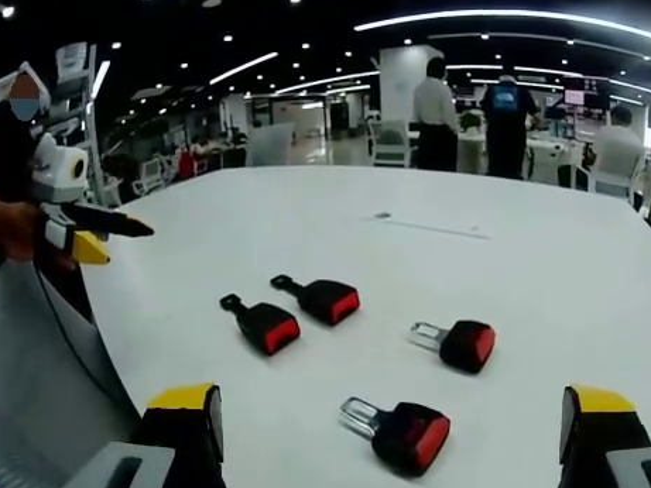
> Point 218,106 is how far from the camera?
approx. 614 cm
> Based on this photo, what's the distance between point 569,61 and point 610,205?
approx. 568 cm
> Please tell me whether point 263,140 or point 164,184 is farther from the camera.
point 164,184
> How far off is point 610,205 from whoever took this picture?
approx. 64 cm
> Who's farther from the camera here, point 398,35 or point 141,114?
point 141,114
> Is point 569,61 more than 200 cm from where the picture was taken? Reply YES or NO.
YES
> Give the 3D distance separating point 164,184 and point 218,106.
approx. 259 cm
